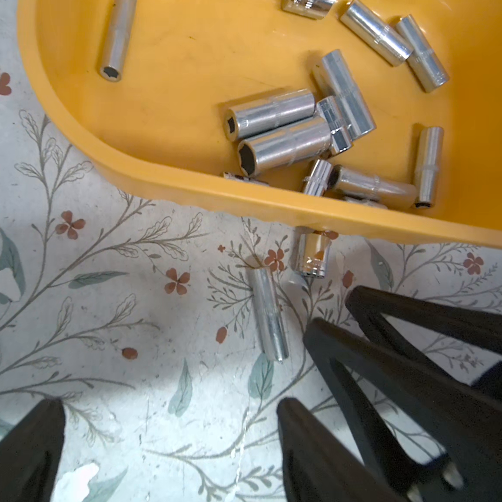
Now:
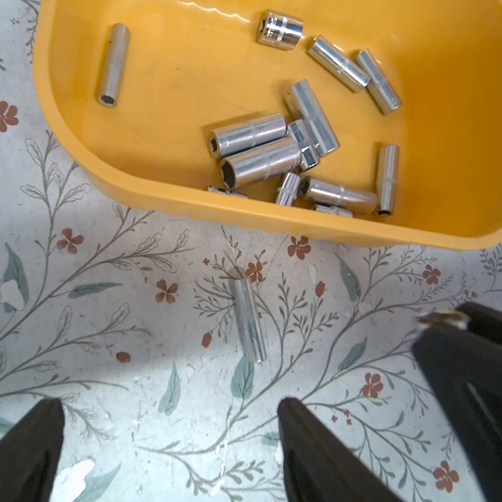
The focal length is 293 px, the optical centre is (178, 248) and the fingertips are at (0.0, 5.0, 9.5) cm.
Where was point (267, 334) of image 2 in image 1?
[288, 329]
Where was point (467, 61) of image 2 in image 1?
out of view
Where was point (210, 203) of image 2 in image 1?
[225, 192]
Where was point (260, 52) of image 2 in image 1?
[286, 19]
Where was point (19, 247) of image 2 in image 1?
[14, 232]
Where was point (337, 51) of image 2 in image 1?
[375, 17]
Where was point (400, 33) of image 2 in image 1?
out of view
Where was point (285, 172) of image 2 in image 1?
[312, 157]
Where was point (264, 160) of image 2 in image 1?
[289, 142]
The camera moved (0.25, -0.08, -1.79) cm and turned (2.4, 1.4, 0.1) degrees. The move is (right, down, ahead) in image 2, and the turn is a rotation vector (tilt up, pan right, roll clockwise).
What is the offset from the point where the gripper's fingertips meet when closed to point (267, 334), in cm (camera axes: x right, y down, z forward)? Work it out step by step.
Match in image 1: (288, 329)
Lens distortion: small
With the camera's turn undone = (288, 329) rotated by (-2.4, -1.4, -0.1) degrees = (281, 341)
Parallax in x = 281 - 267 = 14 px
Pixels from centre = 281 - 178 = 103 px
Depth = (focal length · move right - pixels from centre · move ahead) / parallax = (293 · 0.25 - 103 · (-1.79)) / 14 = (73.25 - (-184.37)) / 14 = 257.62 / 14 = 18.4 cm
Right of the camera ≈ 5.6 cm
Down from the camera ≈ 5.1 cm
Offset = (right, down, depth) - fingertips = (5.6, 5.1, 18.4) - (0.0, 5.0, 9.5) = (5.6, 0.1, 8.9) cm
Would closing now pinch that exact spot? no
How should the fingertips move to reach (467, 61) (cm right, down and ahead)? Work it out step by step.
Match in image 1: out of view, so can't triangulate
Estimated depth ≈ 18.8 cm
Right of the camera ≈ 18.7 cm
Down from the camera ≈ -11.3 cm
Offset = (right, down, depth) - fingertips = (18.7, -11.3, 18.8) - (0.0, 5.0, 9.5) = (18.7, -16.3, 9.3) cm
Would closing now pinch that exact spot? no
